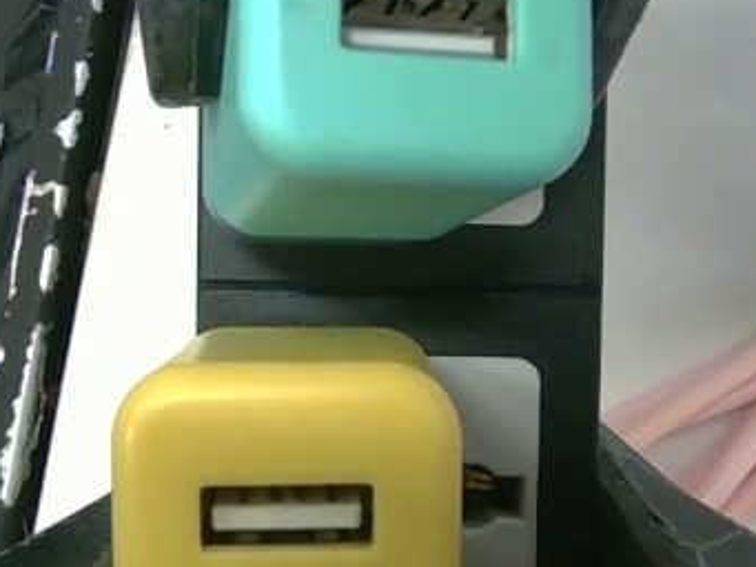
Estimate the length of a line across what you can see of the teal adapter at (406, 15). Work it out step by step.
Actual size ≈ 2.5 cm
Opposite edges: (231, 15), (590, 15)
Apparent size = 590 - 231 = 359 px
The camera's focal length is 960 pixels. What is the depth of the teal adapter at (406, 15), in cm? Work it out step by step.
Depth = focal length * actual size / apparent size = 960 * 2.5 / 359 = 6.7 cm
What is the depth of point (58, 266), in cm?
23.2
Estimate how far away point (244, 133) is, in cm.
6.6
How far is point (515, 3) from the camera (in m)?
0.066
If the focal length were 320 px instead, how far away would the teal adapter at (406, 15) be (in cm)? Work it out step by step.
Depth = focal length * actual size / apparent size = 320 * 2.5 / 359 = 2.2 cm
